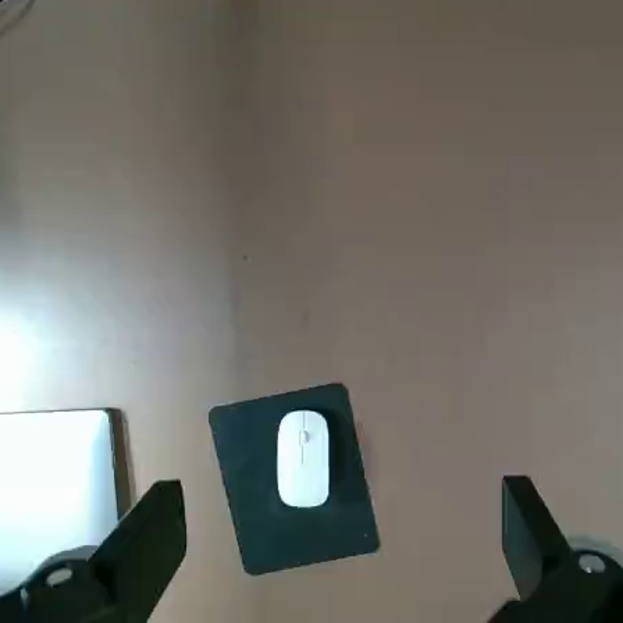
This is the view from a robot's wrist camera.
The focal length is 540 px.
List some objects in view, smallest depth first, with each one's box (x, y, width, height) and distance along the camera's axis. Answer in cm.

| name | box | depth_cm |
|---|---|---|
| white computer mouse | [277, 410, 53, 98] | 59.6 |
| black mouse pad | [209, 384, 171, 190] | 62.9 |

